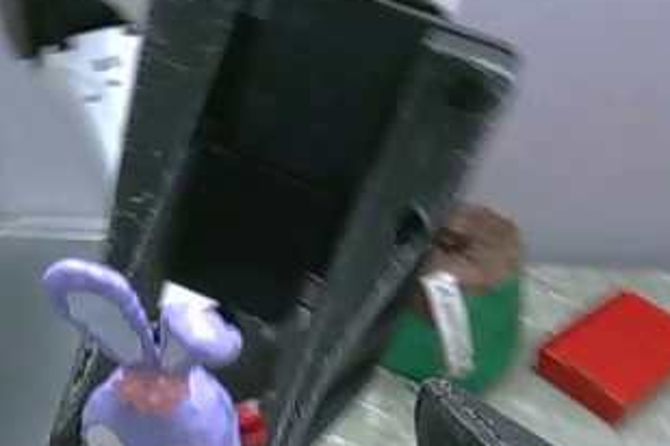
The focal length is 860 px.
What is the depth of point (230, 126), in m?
0.22
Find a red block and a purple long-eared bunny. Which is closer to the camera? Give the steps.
Red block: at (627, 345), depth ≈ 70.0 cm
Purple long-eared bunny: at (159, 425), depth ≈ 16.5 cm
Compare the depths: 16.5 < 70.0
Answer: purple long-eared bunny
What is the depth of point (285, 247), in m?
0.23
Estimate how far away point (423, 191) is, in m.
0.19
